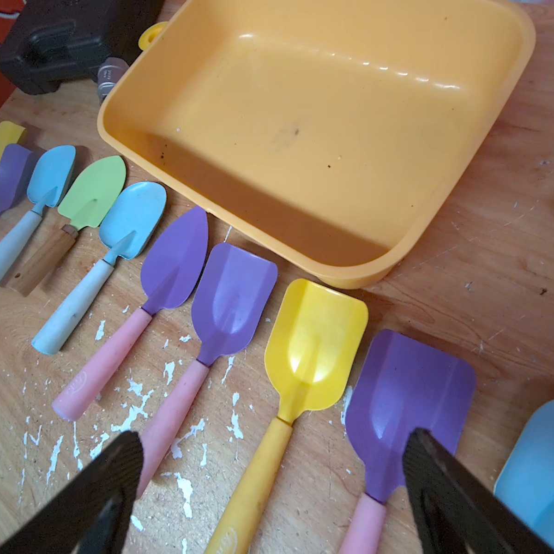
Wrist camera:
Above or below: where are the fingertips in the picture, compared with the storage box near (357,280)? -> below
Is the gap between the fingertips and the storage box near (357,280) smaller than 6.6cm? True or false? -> false
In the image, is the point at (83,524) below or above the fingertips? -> below
